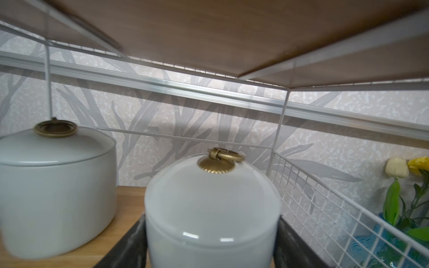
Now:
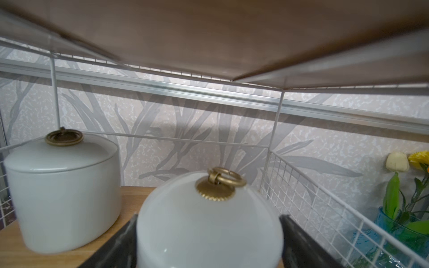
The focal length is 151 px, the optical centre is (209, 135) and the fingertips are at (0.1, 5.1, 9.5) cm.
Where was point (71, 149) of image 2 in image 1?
[64, 141]
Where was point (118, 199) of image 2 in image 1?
[114, 199]
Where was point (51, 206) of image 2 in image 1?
[38, 204]
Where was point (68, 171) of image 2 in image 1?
[60, 165]
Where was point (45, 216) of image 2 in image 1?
[31, 216]
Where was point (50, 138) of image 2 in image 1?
[40, 129]
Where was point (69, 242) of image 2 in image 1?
[58, 247]
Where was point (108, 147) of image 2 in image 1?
[104, 142]
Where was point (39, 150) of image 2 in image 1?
[27, 141]
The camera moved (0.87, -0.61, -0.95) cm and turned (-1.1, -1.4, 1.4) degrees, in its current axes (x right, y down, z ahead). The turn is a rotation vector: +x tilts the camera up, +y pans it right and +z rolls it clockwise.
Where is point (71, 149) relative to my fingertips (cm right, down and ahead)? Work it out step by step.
Same point in image 1: (64, 141)
Lens distortion: small
Corrected for the turn = (64, 141) rotated by (1.1, 1.4, -1.4) degrees = (71, 141)
Disparity in y = 141 - 149 = -8 px, too small to triangulate
Depth ≈ 12.8 cm
Right of the camera = (x - centre x) · depth / focal length = (71 - 209) · 12.8 / 151 = -11.7 cm
Down from the camera = (y - centre y) · depth / focal length = (149 - 135) · 12.8 / 151 = 1.2 cm
From the fingertips = (right, down, depth) - fingertips = (-11.7, 1.2, 12.8) - (0.1, 5.1, 9.5) = (-11.8, -3.9, 3.3) cm
Between the fingers? no
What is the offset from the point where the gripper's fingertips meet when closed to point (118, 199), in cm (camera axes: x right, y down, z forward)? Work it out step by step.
Same point in image 1: (114, 199)
Lens distortion: small
Corrected for the turn = (114, 199) rotated by (1.1, 1.4, -1.4) degrees = (121, 197)
Disparity in x = 121 - 118 = 3 px, too small to triangulate
Depth ≈ 16.4 cm
Right of the camera ≈ -9.8 cm
Down from the camera ≈ 6.5 cm
From the fingertips = (right, down, depth) - fingertips = (-9.8, 6.5, 16.4) - (0.1, 5.1, 9.5) = (-9.9, 1.4, 6.9) cm
Between the fingers? no
